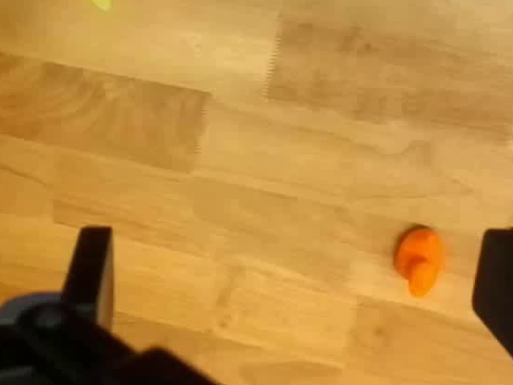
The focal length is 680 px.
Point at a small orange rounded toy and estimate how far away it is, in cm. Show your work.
Position in the image: (421, 247)
Edges: (407, 281), (433, 229)
Size in the image = √((433 - 407)² + (281 - 229)²) = 58 px
Physical size ≈ 5.0 cm
Depth = focal length · physical size / size in the image = 680 · 5.0 / 58 = 58.6 cm
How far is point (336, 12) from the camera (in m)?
0.56
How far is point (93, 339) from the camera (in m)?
0.11
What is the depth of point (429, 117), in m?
0.56
